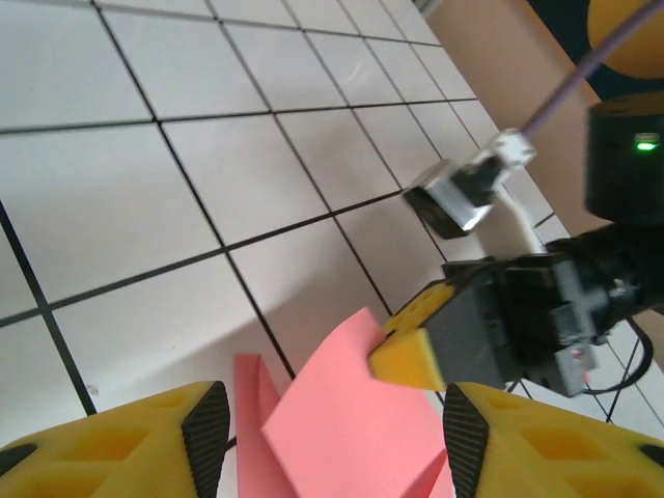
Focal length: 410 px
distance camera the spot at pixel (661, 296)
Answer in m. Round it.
0.23 m

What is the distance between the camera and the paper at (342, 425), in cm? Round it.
21 cm

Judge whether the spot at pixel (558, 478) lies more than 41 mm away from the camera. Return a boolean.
True

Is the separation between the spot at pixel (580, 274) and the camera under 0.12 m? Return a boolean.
False

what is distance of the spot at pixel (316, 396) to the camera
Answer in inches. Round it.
8 in

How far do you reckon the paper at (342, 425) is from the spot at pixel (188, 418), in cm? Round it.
15 cm

